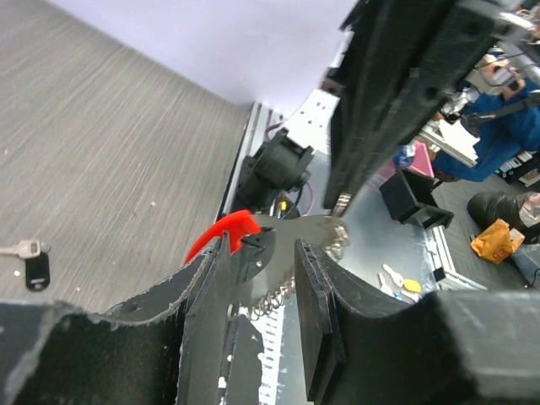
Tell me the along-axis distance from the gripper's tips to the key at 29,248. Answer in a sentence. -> The remaining forward travel before the fingers are even with the key at 29,248 is 11.9 centimetres.
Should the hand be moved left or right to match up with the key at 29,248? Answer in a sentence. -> In the photo, the key at 29,248 is found to the left of the gripper.
